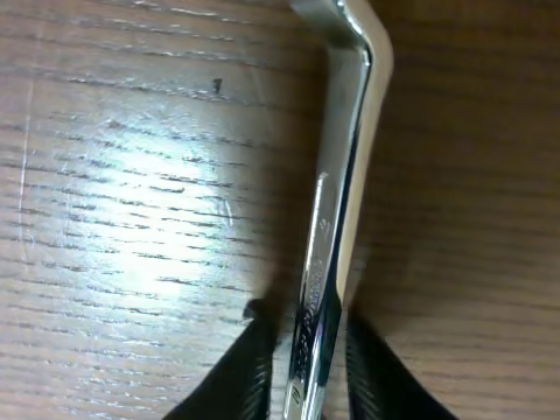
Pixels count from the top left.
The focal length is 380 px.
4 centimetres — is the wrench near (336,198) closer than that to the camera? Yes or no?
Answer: No.
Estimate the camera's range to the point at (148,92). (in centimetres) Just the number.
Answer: 7.4
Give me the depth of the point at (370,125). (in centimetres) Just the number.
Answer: 7.0
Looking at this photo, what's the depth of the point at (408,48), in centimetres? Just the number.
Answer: 6.6
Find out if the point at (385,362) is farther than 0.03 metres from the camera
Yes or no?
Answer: Yes.
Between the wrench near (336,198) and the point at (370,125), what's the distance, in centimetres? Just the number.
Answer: 1.6
